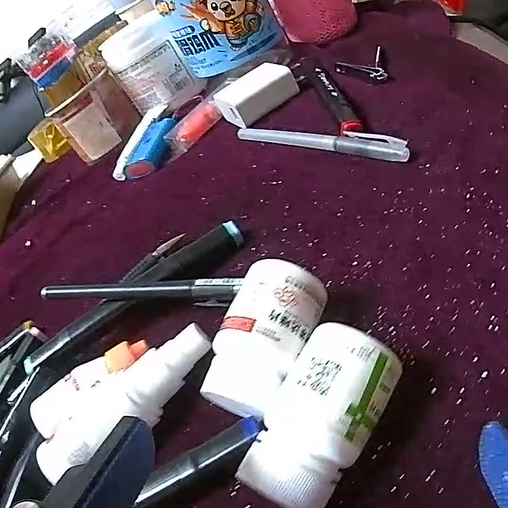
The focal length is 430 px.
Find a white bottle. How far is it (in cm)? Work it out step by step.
Pixel: (323, 414)
Endpoints: (275, 501), (366, 335)
Apparent size = √((366 − 275)² + (501 − 335)²) = 189 px
True size ≈ 5.8 cm
Depth = focal length × true size / apparent size = 430 × 5.8 / 189 = 13.2 cm
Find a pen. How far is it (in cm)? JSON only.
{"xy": [362, 144], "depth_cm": 23.4}
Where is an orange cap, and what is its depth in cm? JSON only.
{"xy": [124, 354], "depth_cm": 19.1}
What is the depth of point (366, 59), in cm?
30.6
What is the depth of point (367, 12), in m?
0.343
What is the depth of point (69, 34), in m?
1.238
